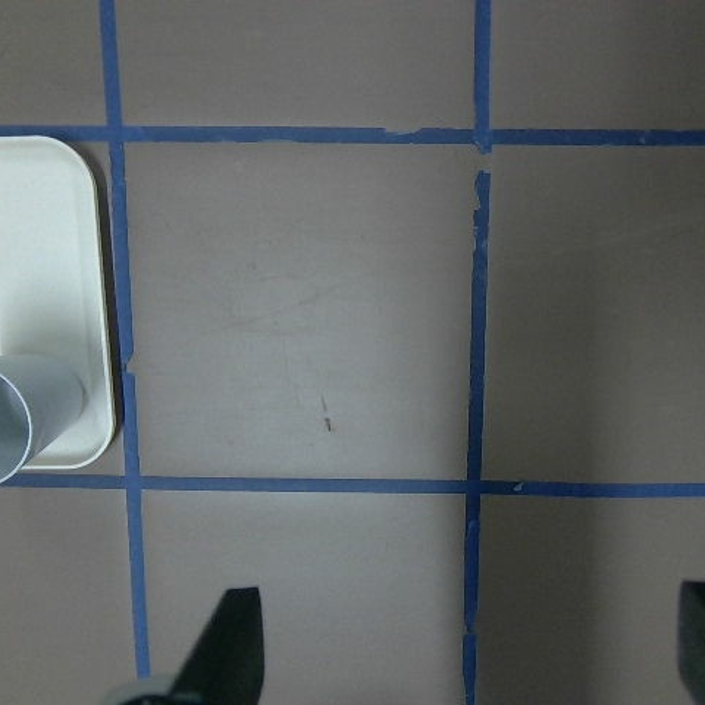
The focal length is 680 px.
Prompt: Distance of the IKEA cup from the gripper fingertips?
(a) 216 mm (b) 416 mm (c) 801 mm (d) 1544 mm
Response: (b) 416 mm

